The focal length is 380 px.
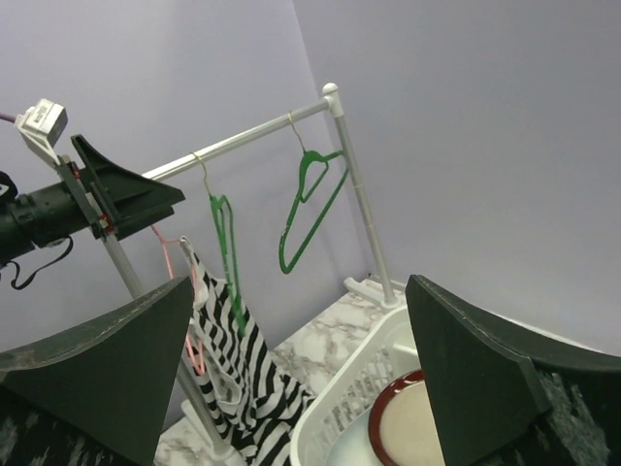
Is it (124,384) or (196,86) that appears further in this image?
(196,86)

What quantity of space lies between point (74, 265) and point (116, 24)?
0.46 m

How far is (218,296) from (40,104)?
1.308ft

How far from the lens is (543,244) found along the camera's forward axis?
0.71 metres

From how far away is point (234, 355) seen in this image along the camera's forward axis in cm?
67.7

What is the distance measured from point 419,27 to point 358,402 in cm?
68.5

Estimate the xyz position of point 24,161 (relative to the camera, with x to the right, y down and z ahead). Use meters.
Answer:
(-0.500, -0.127, 0.653)

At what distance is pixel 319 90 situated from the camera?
98.6cm

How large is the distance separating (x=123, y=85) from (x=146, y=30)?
0.386ft

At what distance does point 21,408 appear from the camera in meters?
0.06

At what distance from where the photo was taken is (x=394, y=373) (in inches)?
29.00

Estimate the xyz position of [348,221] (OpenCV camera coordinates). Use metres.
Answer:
(0.106, -0.039, 1.132)

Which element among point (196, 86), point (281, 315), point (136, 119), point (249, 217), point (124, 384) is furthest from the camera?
point (281, 315)

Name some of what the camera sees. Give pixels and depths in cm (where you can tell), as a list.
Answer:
- rail (252, 137): 65.6 cm
- pink hanger (169, 262)

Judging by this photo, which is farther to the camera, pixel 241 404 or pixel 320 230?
pixel 320 230

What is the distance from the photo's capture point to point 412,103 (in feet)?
2.60

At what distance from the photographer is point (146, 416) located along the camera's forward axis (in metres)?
0.11

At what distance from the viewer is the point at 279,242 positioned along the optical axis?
99.1 centimetres
